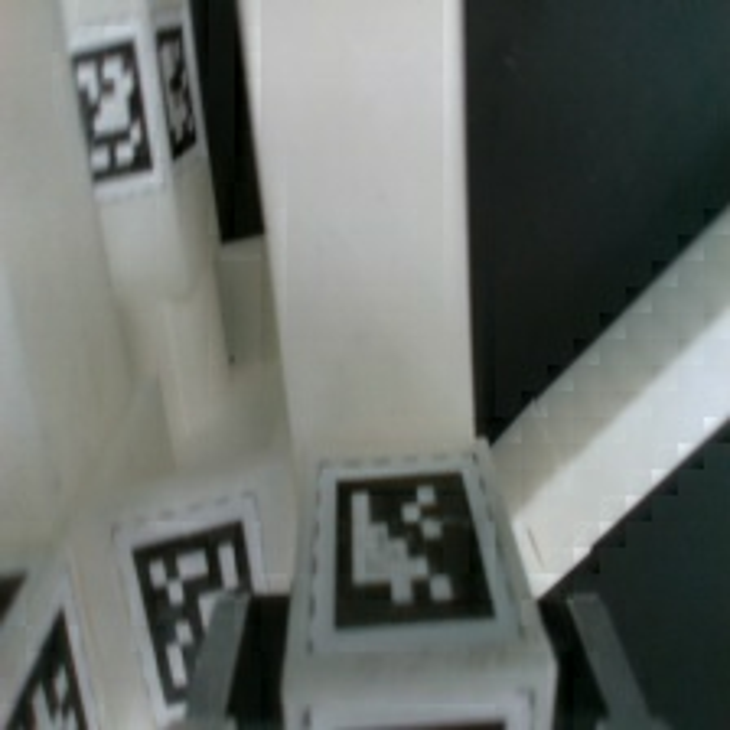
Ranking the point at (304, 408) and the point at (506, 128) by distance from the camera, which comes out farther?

The point at (506, 128).

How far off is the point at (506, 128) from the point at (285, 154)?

10.8 centimeters.

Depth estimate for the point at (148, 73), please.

15.2 centimeters.

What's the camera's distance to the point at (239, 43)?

16.6 centimeters.

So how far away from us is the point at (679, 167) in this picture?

17.4 centimeters.

